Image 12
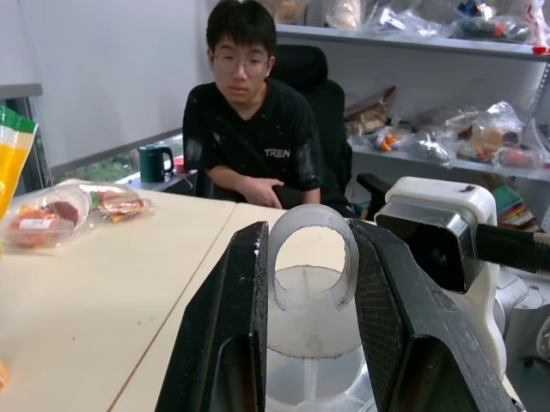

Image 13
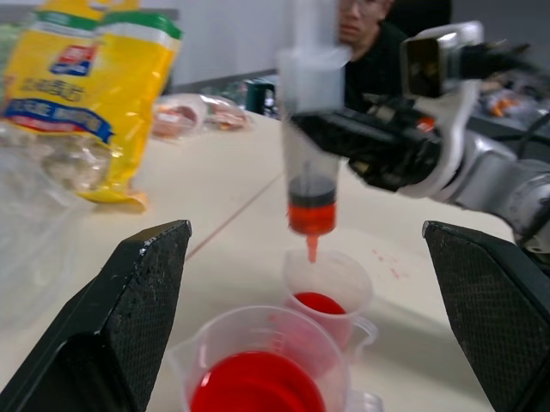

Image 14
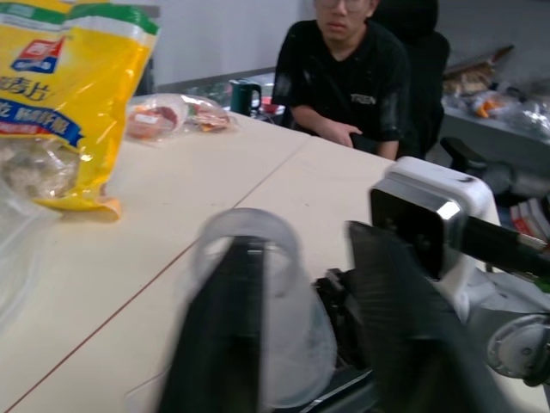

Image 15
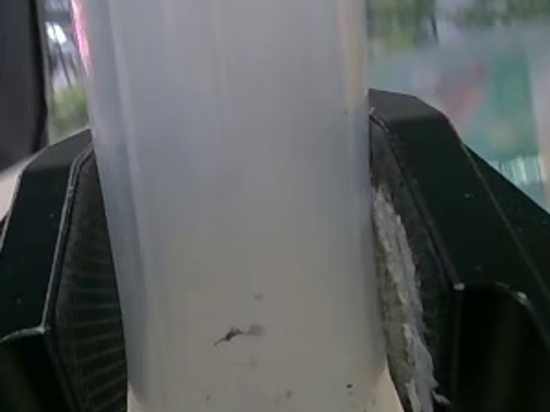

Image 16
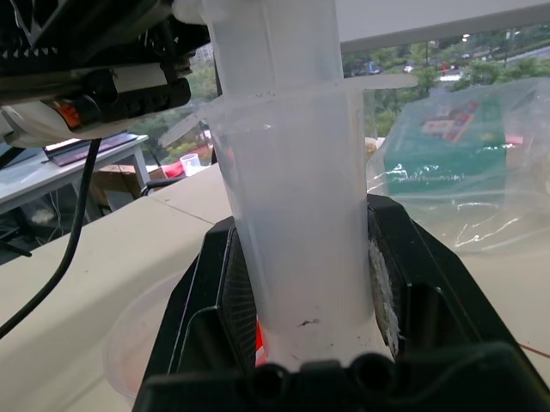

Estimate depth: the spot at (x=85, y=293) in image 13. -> approx. 6.4 cm
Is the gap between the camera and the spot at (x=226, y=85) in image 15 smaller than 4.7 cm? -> no
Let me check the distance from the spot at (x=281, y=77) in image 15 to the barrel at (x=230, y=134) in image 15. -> approx. 0.8 cm
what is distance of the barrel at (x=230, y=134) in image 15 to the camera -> approx. 7.5 cm
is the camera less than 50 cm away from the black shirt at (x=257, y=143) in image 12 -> no
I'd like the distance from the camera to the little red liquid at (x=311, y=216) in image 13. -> approx. 24.7 cm
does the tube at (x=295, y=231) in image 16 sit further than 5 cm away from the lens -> yes
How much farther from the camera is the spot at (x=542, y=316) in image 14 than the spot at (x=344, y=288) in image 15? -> 11.6 cm
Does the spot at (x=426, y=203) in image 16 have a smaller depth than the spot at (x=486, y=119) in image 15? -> yes
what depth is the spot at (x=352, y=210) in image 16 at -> approx. 7.5 cm
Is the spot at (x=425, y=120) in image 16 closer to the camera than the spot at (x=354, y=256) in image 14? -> no
